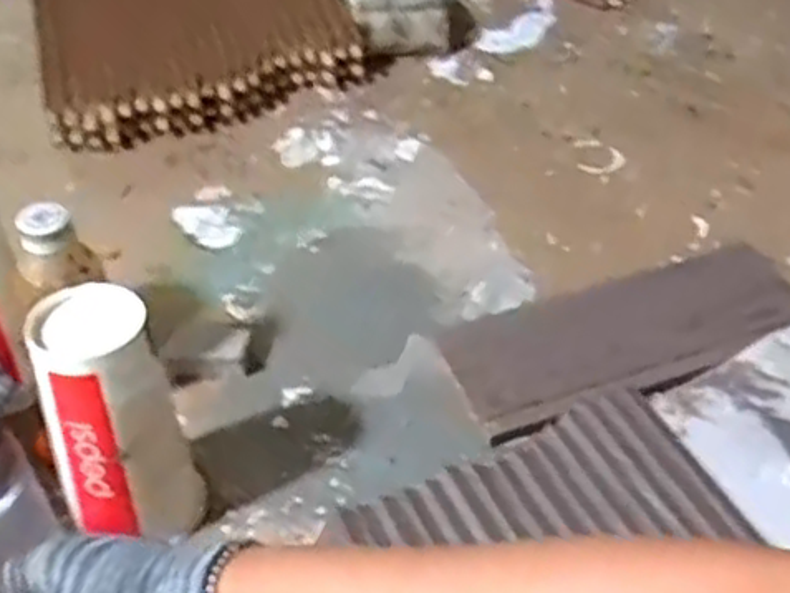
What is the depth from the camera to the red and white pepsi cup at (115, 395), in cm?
62.3
